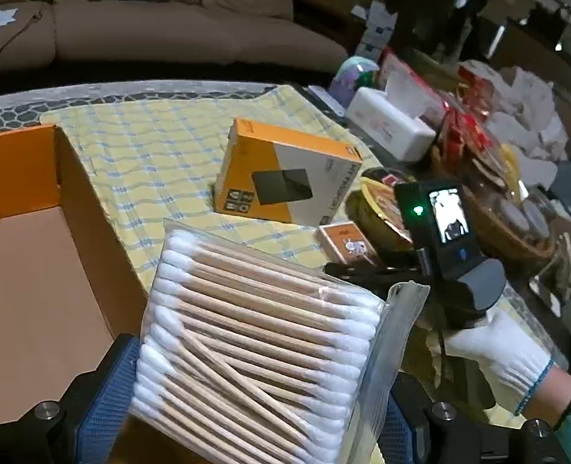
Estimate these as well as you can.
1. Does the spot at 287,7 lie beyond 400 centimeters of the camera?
No.
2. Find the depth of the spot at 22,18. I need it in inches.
~26.7 inches.
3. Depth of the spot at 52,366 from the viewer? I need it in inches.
~7.9 inches.
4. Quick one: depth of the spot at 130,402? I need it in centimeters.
~8.6 centimeters.
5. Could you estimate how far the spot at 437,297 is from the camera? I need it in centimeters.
~26.4 centimeters.
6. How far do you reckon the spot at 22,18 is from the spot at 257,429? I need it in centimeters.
~116.8 centimeters.
